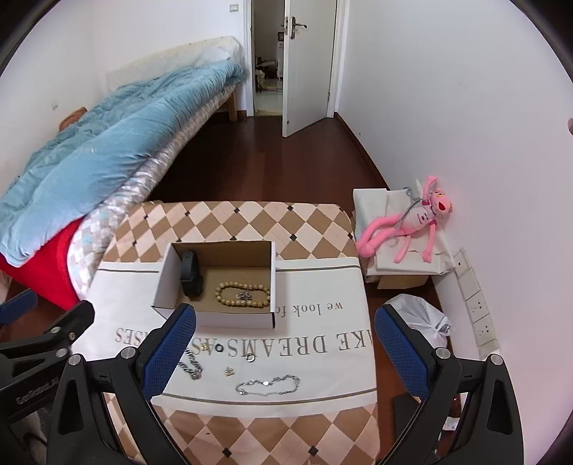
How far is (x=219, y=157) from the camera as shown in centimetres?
151.1

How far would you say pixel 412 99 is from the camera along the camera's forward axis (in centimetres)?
76.1

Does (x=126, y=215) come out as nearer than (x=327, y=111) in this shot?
Yes

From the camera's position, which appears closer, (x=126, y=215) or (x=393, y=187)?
(x=126, y=215)

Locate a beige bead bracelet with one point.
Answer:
(243, 303)

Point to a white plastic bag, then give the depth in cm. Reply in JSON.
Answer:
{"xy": [417, 315], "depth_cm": 63.4}

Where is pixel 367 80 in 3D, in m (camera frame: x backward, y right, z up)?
(-1.191, 0.598, 1.179)

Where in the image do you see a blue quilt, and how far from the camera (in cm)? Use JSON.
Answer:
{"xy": [107, 150], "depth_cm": 44.7}

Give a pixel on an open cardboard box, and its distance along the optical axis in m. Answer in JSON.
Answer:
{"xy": [162, 286], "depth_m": 0.302}

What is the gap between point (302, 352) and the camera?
0.306m

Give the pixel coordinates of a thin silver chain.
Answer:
(267, 386)

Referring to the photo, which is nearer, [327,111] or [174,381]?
[174,381]

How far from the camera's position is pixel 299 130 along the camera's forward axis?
183.4 centimetres

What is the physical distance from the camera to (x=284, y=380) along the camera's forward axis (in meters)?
0.277

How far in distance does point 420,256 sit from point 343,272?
20.63 inches

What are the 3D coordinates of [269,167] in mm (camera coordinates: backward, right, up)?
(-1419, -100, 511)

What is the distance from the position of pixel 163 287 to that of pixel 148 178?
1.662 feet

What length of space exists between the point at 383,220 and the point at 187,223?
698 mm

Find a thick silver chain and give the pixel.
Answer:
(191, 365)

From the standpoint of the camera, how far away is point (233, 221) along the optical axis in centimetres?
47.0

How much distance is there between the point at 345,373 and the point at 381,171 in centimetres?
128.9

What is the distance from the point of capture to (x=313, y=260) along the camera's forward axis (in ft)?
1.352

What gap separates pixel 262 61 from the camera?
3521 mm
